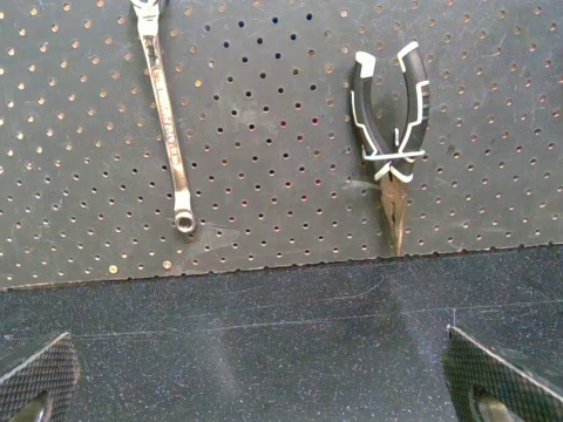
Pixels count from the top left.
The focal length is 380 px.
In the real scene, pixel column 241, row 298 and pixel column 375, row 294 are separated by 11.3cm, point to point.
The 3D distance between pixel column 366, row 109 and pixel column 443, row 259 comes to 15.5cm.
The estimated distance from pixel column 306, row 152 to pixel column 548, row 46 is 20.1cm.
